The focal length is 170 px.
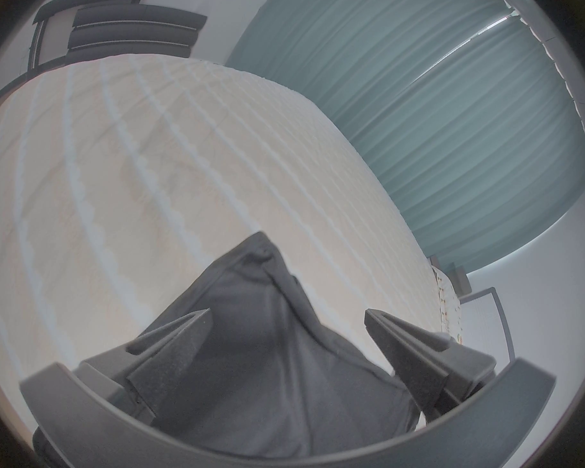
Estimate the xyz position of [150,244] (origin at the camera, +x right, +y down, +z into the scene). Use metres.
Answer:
(-0.132, 0.010, 0.124)

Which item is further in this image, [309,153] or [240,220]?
[309,153]

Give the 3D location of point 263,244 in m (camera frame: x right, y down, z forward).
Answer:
(-0.034, 0.013, 0.197)

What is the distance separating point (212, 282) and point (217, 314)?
0.101ft

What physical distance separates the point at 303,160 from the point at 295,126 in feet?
0.620

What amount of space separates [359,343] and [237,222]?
10.67 inches

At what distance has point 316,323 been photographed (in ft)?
0.638

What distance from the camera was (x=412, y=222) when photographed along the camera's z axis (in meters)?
1.265

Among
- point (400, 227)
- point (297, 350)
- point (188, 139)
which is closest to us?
point (297, 350)

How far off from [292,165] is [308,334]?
31.3 centimetres

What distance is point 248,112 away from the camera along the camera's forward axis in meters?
0.341

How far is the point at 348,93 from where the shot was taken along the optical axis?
1.012 metres

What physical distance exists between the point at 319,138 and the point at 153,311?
2.211 ft

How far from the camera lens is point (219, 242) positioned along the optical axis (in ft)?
0.564

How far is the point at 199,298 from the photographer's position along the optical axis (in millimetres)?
133

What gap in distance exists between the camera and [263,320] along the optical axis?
0.160 m

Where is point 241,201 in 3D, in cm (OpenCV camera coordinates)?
(-6.8, -4.3, 21.5)

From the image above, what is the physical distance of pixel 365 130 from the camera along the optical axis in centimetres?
110.0

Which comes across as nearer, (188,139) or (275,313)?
(275,313)

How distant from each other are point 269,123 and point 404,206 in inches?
51.92

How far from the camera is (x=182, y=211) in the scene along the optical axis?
0.517 ft

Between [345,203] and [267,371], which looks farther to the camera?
[345,203]

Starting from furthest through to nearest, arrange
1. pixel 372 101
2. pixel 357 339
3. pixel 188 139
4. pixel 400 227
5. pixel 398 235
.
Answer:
pixel 372 101 → pixel 400 227 → pixel 398 235 → pixel 357 339 → pixel 188 139
